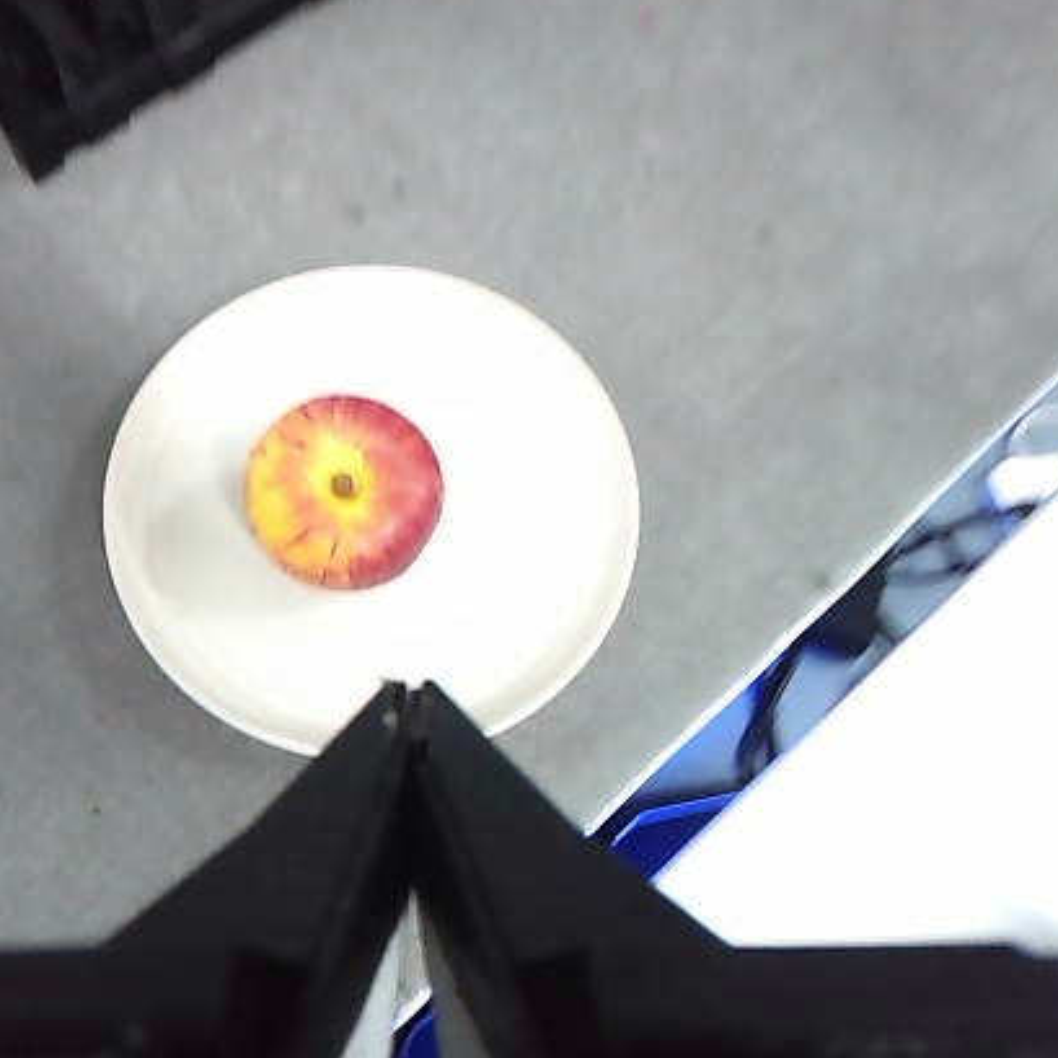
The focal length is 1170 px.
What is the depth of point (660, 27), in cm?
56.5
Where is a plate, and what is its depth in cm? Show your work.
Pixel: (513, 596)
Endpoints: (104, 531), (634, 478)
Size in pixels = √((634 - 104)² + (531 - 478)²) = 533 px
Real size ≈ 20.1 cm
Distance from the camera = focal length · real size / size in pixels = 1170 · 20.1 / 533 = 44.1 cm
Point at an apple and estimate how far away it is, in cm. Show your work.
Pixel: (342, 474)
Endpoints: (274, 423), (413, 562)
Size in pixels = √((413 - 274)² + (562 - 423)²) = 197 px
Real size ≈ 6.8 cm
Distance from the camera = focal length · real size / size in pixels = 1170 · 6.8 / 197 = 40.4 cm
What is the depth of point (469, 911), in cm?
8.7
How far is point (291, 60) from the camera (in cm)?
54.9
